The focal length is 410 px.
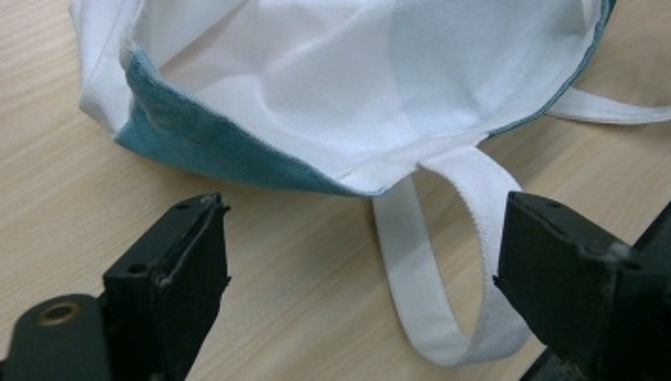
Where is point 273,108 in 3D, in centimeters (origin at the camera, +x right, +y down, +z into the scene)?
(-3.0, -4.0, 20.0)

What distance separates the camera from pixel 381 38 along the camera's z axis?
0.604 ft

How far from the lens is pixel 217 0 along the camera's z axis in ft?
0.567

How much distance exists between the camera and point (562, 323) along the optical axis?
0.075 meters

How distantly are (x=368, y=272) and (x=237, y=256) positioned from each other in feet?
0.192

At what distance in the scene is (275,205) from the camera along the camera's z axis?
195mm

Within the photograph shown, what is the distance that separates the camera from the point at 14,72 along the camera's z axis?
222mm

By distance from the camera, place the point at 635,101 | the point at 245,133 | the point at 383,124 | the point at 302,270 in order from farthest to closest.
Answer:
the point at 635,101, the point at 383,124, the point at 302,270, the point at 245,133

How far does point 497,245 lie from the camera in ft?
0.349

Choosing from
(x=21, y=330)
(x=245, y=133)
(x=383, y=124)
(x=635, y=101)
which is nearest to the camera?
(x=21, y=330)

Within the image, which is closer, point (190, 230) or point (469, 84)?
point (190, 230)

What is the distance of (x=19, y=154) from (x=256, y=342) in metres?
0.150

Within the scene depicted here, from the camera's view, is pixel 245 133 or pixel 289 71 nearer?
pixel 245 133

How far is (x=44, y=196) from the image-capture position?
7.47 inches

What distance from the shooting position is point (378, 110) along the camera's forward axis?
0.202 m

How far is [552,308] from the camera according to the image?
0.078m

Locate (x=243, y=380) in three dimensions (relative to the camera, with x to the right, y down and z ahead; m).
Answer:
(-0.036, 0.074, 0.160)

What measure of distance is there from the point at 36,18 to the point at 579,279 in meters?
0.303

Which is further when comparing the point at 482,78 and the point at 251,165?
the point at 482,78

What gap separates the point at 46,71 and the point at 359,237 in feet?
0.638

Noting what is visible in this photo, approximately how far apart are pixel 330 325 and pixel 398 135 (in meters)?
0.094

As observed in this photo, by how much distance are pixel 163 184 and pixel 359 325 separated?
0.112m

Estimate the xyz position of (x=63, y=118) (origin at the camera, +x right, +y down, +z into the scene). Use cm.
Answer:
(-14.1, -3.7, 21.0)
